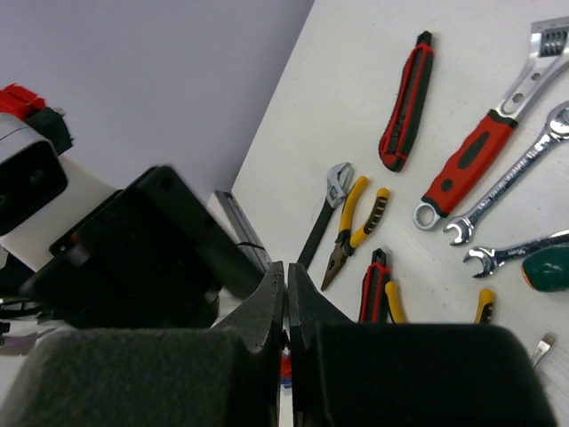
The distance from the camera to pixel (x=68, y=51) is 53.8 cm.
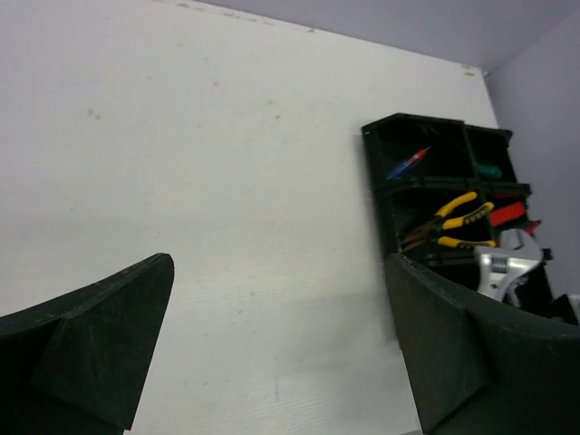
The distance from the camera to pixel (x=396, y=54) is 73.1 cm.
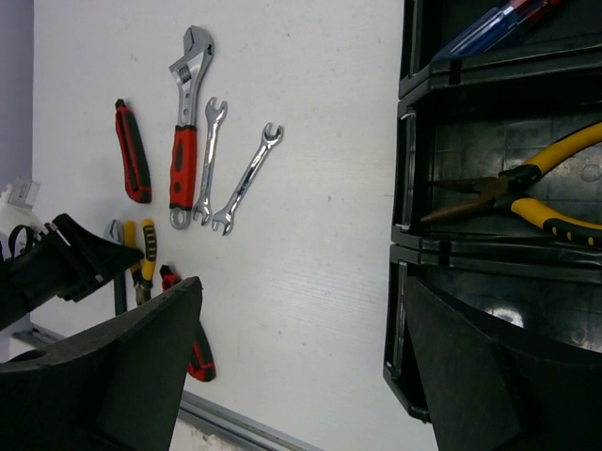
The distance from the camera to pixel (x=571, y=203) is 27.1 cm.
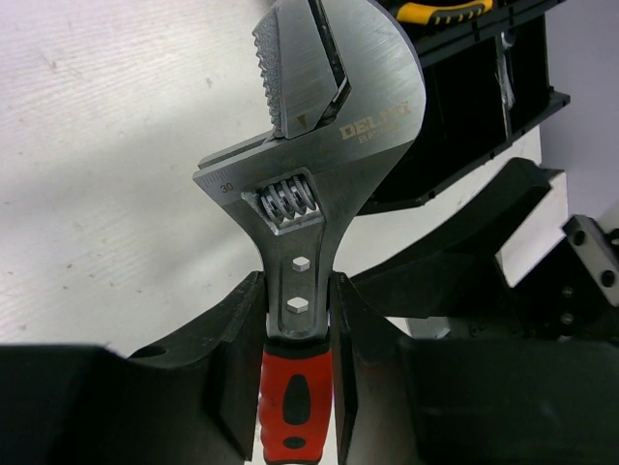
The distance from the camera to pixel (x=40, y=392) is 3.2 cm.
